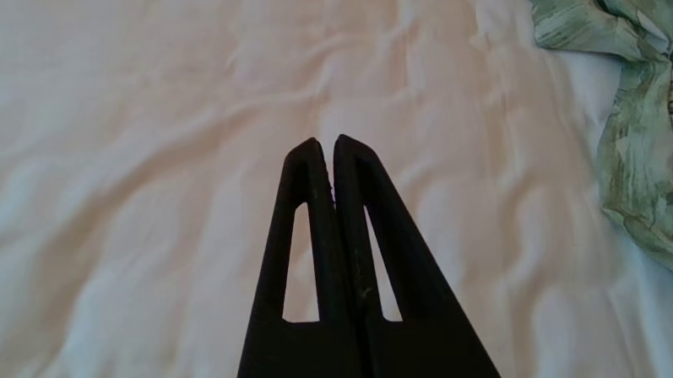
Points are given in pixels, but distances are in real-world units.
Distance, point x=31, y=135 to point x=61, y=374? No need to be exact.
Around 16 cm
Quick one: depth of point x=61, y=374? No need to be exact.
Around 27 cm
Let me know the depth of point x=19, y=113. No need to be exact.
Around 34 cm
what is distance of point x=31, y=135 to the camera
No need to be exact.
Around 33 cm
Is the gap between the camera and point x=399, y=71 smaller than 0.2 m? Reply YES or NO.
NO
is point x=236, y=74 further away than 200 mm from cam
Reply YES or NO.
YES
